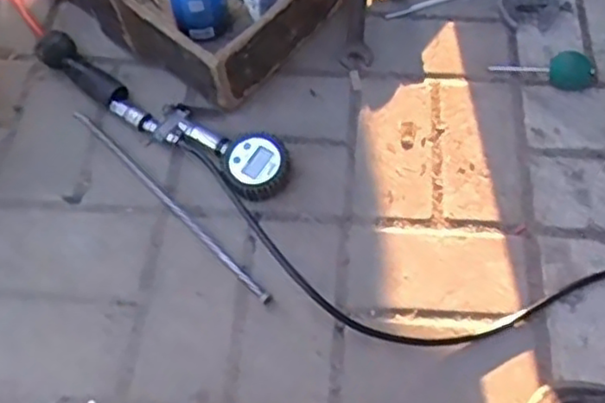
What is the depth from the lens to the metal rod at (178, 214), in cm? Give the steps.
Edges: (78, 111), (268, 302)
Physical size across the line of sight ~ 29.7 cm
Size in pixels = sqrt((268 - 78)**2 + (302 - 111)**2) = 269 px
Focal length ~ 690 px
Depth = focal length * physical size / size in pixels = 690 * 29.7 / 269 = 76.2 cm
